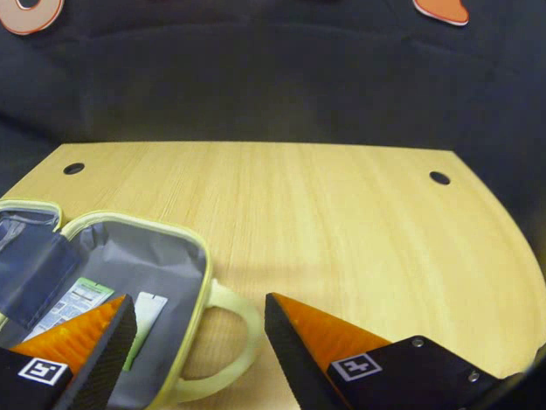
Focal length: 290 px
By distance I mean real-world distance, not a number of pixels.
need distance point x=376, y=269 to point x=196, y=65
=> approx. 19.7 inches
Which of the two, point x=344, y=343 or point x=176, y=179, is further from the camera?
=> point x=176, y=179
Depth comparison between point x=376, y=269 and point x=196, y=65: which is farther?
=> point x=196, y=65
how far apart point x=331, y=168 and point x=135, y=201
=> approx. 15.4 inches
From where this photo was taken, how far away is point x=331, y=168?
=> approx. 22.3 inches
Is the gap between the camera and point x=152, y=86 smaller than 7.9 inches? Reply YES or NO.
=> NO
